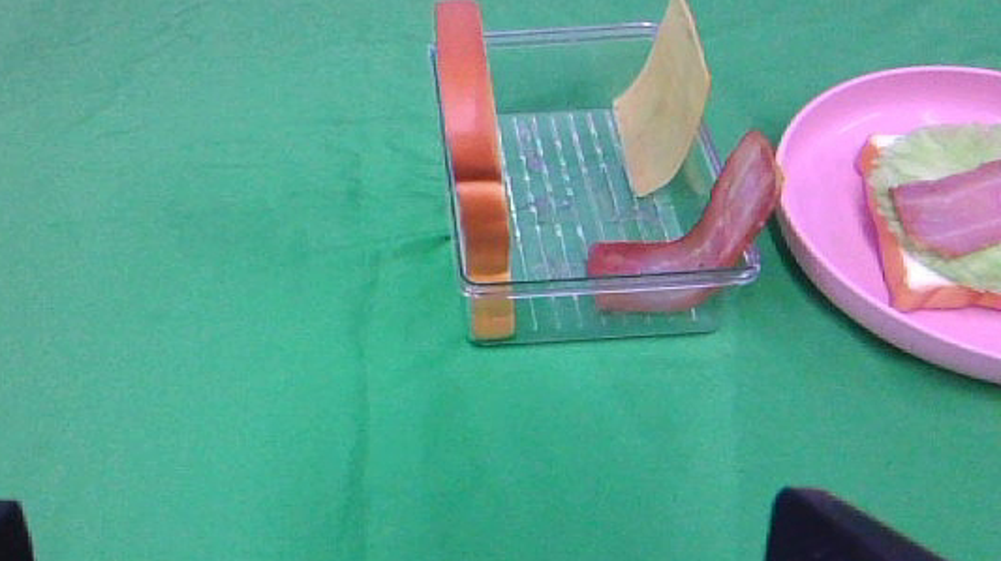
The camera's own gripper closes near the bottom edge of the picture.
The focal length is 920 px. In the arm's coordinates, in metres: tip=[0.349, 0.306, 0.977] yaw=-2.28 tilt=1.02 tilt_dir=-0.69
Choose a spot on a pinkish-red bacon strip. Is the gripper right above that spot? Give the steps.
Pinkish-red bacon strip: at (949, 214)
Where the gripper would land: below the picture
Offset right in the picture ≈ 0.262 m
Offset up in the picture ≈ 0.260 m
Picture right, in the arm's axes = (cos(yaw), sin(yaw)) = (cos(-2.28), sin(-2.28)) = (-0.651, -0.759)
Picture up, in the arm's axes = (-sin(yaw), cos(yaw)) = (0.759, -0.651)
Move = offset right * picture right + offset up * picture up = 0.262 * (-0.651, -0.759) + 0.260 * (0.759, -0.651) = (0.027, -0.368) m
Goal = tip + move = (0.349, 0.306) + (0.027, -0.368) = (0.376, -0.062) m
Length of the move = sqrt(0.027^2 + (-0.368)^2) = 0.369 m
Lined up (within 0.02 m)? 0.369 >= 0.02, so no
